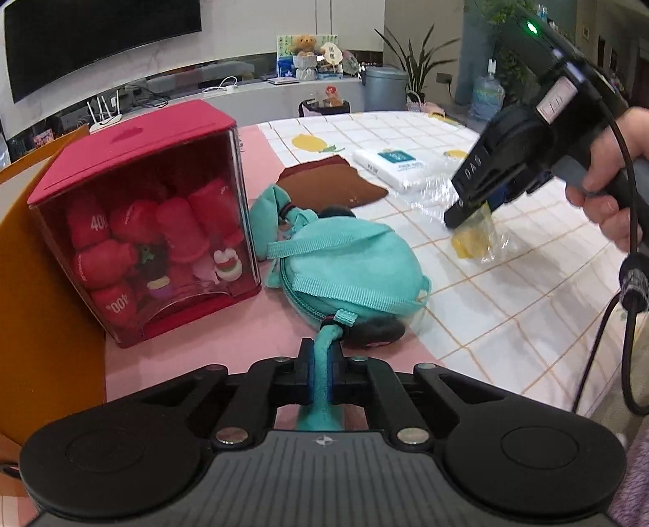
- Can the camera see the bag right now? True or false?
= true
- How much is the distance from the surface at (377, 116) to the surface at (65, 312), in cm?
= 49.5
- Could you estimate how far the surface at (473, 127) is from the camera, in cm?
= 189.0
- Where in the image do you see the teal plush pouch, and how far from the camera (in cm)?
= (346, 265), 16.2 cm
